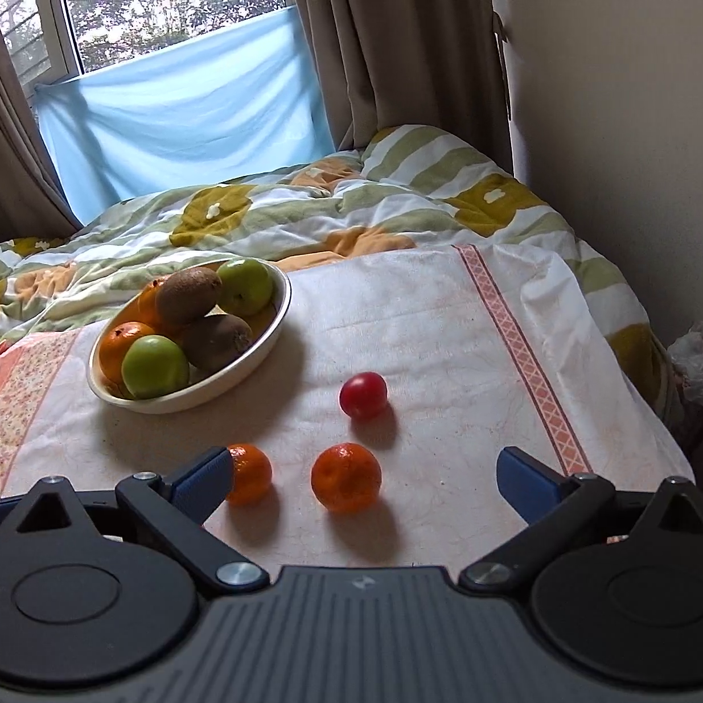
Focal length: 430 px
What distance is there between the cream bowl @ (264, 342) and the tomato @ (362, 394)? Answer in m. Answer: 0.088 m
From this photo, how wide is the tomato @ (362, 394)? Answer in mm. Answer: 33 mm
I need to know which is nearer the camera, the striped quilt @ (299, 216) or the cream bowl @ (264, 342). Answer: the cream bowl
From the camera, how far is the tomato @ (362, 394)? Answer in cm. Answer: 26.9 cm
